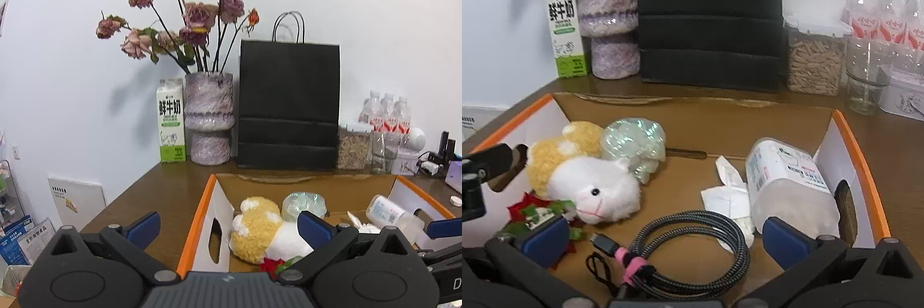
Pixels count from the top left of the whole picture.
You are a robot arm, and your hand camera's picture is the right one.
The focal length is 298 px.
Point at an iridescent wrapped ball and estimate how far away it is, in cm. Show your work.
Position in the image: (634, 139)
Edge pixels: (608, 125), (662, 162)
Size in the image = √((662 − 608)² + (162 − 125)²) = 65 px
True size ≈ 6.3 cm
Distance = focal length × true size ÷ size in the image = 298 × 6.3 ÷ 65 = 28.9 cm
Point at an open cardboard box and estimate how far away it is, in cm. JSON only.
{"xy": [857, 160], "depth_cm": 19.2}
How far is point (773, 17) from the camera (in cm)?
41.7
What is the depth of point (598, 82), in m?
0.585
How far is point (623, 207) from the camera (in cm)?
23.7
